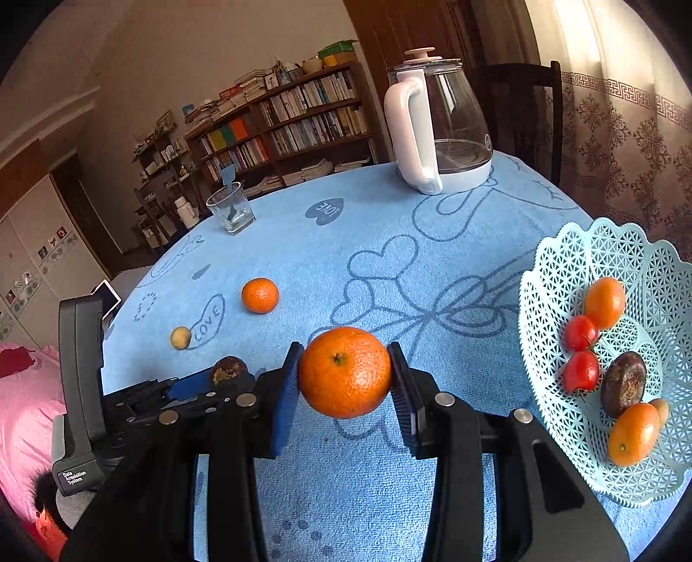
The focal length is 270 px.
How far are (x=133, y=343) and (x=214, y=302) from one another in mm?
165

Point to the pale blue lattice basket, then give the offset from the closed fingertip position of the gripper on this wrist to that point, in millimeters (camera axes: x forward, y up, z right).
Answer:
(557,268), offset (24, 48, 162)

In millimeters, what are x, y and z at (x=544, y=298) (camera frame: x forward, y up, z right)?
(147, -11, 141)

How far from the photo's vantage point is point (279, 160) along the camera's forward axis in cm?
190.0

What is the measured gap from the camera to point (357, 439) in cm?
15.1

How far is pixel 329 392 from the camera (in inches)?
3.57

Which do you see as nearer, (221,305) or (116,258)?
(221,305)

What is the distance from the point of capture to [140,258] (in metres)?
3.095

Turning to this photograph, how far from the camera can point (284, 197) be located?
486 millimetres

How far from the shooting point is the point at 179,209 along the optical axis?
1677 mm

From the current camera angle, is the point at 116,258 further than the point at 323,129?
Yes

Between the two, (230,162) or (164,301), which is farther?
(230,162)

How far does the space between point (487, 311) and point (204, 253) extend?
1.457ft

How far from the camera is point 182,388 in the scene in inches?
7.29

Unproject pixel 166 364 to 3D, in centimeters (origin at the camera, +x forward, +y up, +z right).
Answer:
(25.5, -9.7, -20.9)

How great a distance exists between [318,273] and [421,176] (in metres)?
0.167

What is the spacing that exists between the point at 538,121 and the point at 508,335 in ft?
3.636

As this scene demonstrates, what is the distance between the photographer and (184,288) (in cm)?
35.7
